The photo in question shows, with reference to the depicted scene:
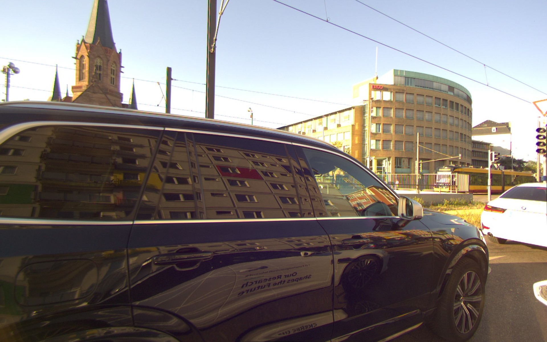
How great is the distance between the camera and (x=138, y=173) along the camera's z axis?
1.30 meters

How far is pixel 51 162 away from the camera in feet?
3.70

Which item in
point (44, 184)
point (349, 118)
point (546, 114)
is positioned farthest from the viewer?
point (349, 118)

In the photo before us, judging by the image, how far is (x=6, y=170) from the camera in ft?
3.62

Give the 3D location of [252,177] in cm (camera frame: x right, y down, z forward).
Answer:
(-14, 3, 166)

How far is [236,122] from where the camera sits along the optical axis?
5.74 feet

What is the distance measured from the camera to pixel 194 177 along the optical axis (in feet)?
4.88

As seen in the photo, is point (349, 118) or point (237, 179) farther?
point (349, 118)

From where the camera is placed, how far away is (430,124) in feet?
215

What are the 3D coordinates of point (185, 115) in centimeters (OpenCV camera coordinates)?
(-50, -30, 153)

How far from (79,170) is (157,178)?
0.31m

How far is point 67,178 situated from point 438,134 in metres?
77.3

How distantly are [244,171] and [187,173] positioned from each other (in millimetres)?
297

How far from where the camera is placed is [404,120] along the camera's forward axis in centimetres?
6321

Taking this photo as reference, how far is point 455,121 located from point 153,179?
3335 inches

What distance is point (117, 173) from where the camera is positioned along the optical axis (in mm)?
1283

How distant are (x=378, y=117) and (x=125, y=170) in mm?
66197

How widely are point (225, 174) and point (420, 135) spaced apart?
72.0 m

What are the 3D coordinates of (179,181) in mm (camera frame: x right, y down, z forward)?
(-482, 39, 1407)

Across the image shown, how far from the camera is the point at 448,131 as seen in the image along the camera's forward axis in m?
69.1

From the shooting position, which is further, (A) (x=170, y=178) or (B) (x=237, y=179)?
(B) (x=237, y=179)

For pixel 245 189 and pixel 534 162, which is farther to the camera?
pixel 534 162

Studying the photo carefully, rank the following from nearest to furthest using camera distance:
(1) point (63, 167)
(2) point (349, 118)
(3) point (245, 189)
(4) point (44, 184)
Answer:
(1) point (63, 167) < (4) point (44, 184) < (3) point (245, 189) < (2) point (349, 118)
